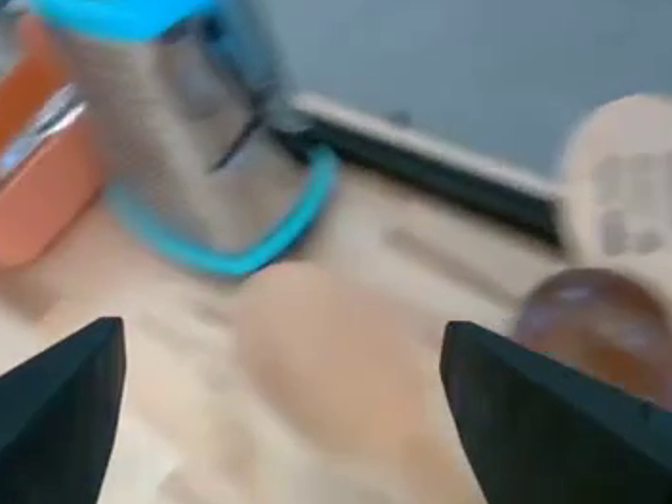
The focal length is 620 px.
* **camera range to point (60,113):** 447 mm.
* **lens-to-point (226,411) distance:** 369 mm.
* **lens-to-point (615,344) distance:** 254 mm.
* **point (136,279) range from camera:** 425 mm.
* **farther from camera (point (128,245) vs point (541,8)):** Point (541,8).
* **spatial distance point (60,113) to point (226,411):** 260 mm.
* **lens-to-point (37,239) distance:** 426 mm.
